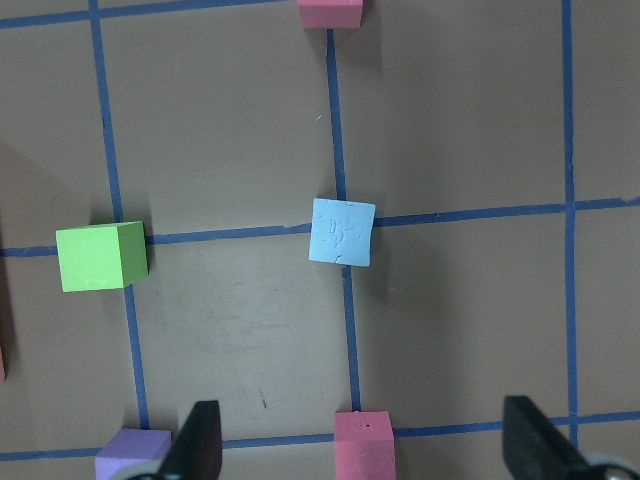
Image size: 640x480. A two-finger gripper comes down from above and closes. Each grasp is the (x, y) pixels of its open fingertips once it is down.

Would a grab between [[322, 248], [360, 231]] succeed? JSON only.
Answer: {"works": false, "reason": "too_narrow"}

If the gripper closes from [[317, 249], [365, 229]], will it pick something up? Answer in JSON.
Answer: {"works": false, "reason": "too_narrow"}

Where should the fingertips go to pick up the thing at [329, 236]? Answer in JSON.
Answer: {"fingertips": [[302, 225], [379, 234]]}

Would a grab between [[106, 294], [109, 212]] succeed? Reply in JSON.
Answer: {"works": true}

